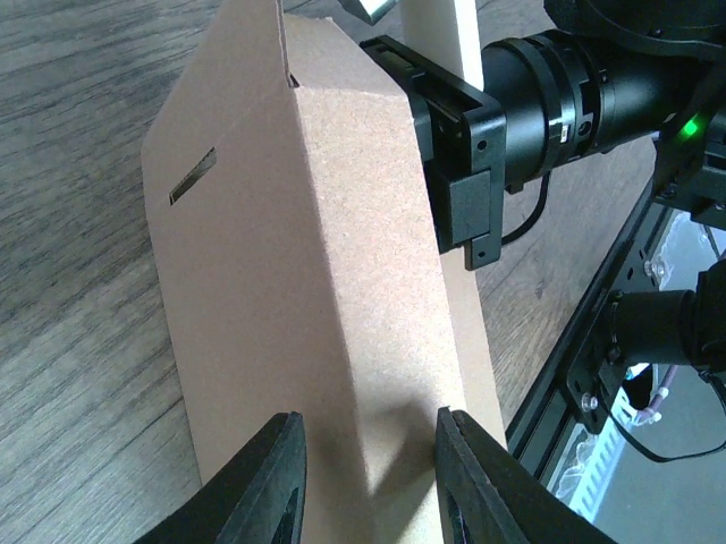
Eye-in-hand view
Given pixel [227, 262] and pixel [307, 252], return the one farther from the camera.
pixel [227, 262]
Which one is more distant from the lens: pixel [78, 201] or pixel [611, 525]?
pixel [611, 525]
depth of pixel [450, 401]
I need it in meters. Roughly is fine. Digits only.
0.10
